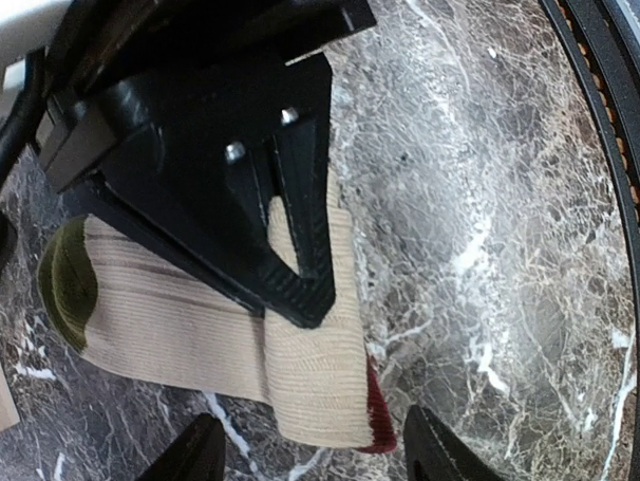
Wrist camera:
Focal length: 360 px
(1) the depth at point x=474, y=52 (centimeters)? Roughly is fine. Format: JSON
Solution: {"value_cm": 13}
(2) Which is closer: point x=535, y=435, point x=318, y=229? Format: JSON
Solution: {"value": "point x=318, y=229"}
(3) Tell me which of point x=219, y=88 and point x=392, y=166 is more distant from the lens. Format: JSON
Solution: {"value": "point x=392, y=166"}
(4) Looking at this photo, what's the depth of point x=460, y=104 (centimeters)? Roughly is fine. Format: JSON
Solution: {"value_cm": 14}
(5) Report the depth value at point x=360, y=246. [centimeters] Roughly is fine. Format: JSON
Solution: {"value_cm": 14}
